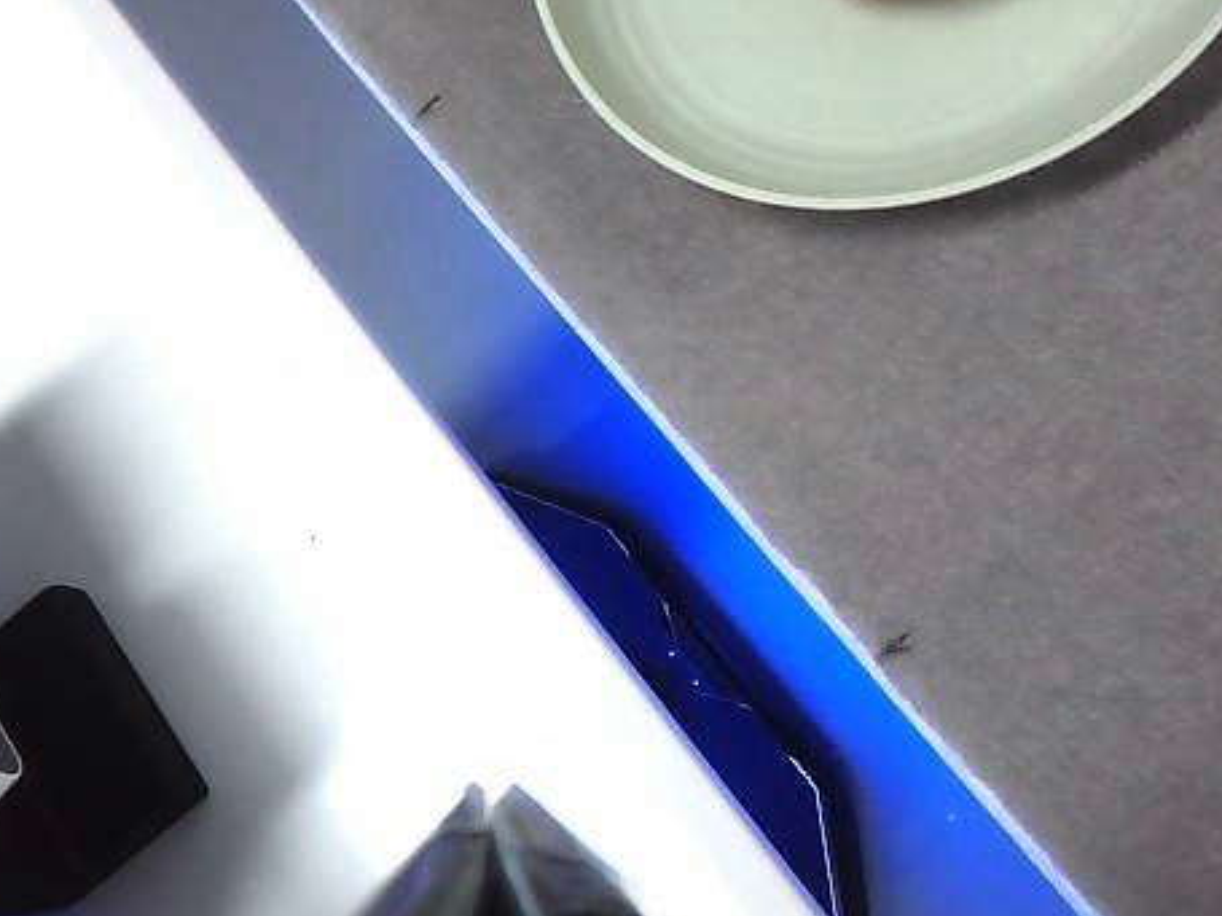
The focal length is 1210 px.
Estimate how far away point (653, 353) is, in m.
0.35
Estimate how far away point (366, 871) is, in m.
0.35
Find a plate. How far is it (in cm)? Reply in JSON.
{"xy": [774, 84], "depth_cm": 34.6}
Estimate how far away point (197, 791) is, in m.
0.37
